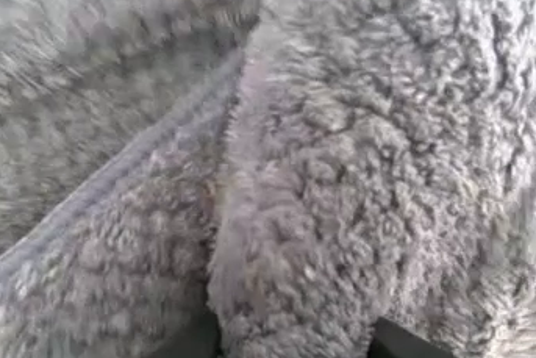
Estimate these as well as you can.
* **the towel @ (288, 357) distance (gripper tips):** 1.6 centimetres
